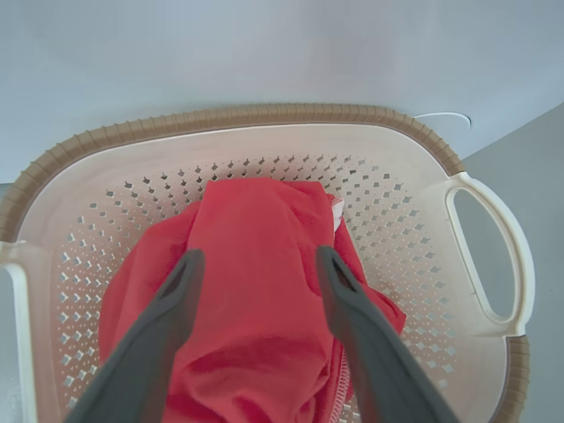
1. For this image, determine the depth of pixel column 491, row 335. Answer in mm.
That's 186 mm.
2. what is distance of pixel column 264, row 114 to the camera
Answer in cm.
Around 16.7 cm.
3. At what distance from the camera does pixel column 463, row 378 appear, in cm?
I'd estimate 19.2 cm.
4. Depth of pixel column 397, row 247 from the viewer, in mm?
Around 241 mm.
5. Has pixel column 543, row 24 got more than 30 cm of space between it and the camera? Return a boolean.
false
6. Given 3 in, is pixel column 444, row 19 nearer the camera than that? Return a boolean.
false
